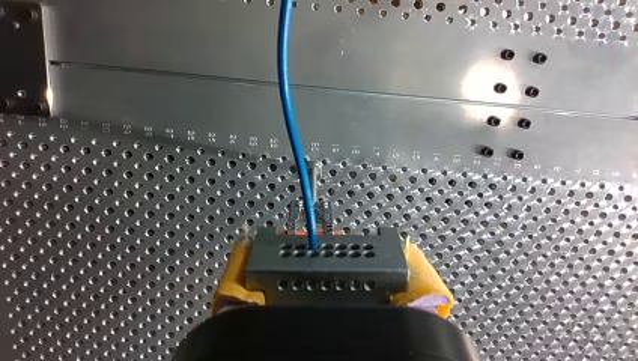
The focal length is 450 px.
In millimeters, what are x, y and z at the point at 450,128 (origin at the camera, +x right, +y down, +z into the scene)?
(125, -62, 436)

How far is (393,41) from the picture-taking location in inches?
16.19

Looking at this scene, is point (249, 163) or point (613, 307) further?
point (613, 307)

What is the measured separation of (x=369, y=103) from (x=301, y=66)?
0.234 feet

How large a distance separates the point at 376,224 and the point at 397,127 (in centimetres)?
10.3

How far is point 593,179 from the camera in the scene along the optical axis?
1.488ft

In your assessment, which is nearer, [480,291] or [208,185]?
[208,185]

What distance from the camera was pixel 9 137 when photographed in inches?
17.06

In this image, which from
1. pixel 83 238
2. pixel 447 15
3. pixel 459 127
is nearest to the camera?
pixel 447 15

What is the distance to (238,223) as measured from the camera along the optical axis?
463 millimetres

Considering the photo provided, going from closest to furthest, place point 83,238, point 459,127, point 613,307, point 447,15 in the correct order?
point 447,15, point 459,127, point 83,238, point 613,307

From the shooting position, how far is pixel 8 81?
0.41 m

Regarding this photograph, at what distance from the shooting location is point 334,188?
17.85 inches

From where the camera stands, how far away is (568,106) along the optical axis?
430 mm

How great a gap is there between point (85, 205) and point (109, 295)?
0.10m

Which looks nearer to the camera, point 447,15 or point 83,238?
point 447,15

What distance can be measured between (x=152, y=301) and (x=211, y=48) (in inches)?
10.78

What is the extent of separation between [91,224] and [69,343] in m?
0.15

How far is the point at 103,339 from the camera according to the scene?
0.50 meters

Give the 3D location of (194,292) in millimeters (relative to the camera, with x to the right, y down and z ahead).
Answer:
(-135, 106, 486)

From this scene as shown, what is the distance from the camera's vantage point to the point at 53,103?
424 mm

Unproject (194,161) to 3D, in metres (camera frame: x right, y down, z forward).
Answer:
(-0.123, -0.031, 0.444)

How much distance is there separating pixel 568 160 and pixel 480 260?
132mm
